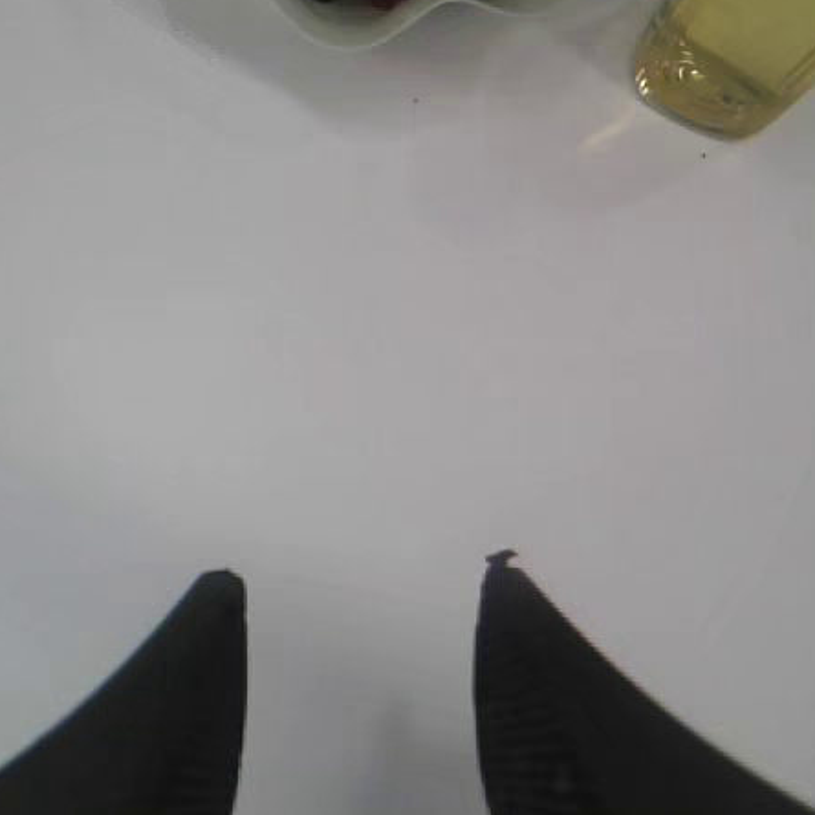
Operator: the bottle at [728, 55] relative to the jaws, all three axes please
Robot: Right by 0.135 m, up by 0.070 m and forward by 0.250 m.
